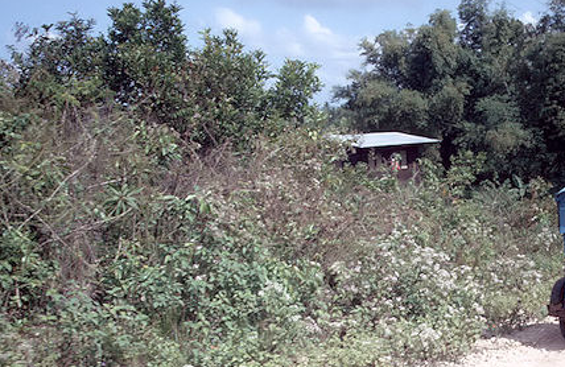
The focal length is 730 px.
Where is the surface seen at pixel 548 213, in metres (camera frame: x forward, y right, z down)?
(15.03, 5.65, 0.61)

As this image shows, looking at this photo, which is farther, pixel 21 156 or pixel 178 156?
pixel 178 156

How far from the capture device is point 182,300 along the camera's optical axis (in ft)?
23.5

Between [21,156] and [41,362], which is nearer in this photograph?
[41,362]

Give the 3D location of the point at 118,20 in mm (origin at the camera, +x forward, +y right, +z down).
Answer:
(13751, -2844, -2831)

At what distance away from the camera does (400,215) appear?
1154 centimetres

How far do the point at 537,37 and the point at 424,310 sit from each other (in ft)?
83.3

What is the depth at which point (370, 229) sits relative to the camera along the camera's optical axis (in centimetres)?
1040

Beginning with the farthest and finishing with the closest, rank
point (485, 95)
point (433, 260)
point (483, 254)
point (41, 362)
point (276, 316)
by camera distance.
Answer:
point (485, 95)
point (483, 254)
point (433, 260)
point (276, 316)
point (41, 362)

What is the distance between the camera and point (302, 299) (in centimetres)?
834

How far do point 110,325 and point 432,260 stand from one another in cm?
454

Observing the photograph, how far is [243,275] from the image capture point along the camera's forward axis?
7449mm

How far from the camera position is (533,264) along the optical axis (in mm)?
11637

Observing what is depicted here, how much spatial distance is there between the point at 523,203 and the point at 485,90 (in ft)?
77.4

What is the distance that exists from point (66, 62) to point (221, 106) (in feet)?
10.2

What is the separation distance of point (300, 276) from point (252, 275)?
31.0 inches

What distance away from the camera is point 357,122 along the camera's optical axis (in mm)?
39833

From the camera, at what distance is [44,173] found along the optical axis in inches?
304

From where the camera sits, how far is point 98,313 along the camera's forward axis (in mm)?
6462

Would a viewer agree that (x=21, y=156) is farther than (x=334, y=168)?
No

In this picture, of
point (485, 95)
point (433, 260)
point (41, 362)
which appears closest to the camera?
point (41, 362)

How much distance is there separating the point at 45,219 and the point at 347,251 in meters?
3.85

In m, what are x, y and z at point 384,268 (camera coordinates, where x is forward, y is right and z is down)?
(9.01, 1.29, 1.07)
